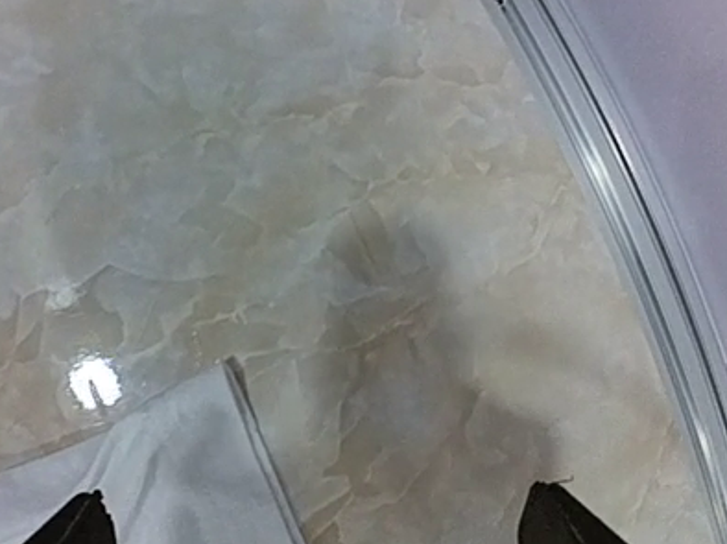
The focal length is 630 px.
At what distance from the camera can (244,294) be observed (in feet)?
0.656

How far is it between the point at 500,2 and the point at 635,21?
65mm

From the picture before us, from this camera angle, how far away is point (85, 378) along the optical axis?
0.610ft

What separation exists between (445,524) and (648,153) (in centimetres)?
19.6

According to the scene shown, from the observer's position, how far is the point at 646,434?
225mm

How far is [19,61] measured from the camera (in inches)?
7.52

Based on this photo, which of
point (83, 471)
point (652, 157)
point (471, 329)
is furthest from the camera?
point (652, 157)

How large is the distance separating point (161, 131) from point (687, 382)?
23.6 cm

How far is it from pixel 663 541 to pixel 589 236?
0.422 feet

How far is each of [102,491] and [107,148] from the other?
113mm

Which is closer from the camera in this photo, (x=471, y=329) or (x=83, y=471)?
(x=83, y=471)

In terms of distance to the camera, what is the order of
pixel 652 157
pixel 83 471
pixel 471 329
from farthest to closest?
pixel 652 157
pixel 471 329
pixel 83 471

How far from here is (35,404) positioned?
181mm

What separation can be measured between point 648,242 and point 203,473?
198 mm

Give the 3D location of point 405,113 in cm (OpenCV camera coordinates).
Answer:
(1.5, -5.6, 21.9)

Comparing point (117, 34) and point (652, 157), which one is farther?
point (652, 157)

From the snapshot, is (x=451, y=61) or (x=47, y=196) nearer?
(x=47, y=196)

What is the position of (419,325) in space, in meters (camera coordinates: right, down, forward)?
(0.019, 0.018, 0.211)

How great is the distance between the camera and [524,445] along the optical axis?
21.4 cm

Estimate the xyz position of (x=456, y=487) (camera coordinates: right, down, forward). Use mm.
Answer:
(33, 74, 208)

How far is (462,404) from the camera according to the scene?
0.211 m

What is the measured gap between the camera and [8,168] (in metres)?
0.187

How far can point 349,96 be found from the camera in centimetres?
21.5
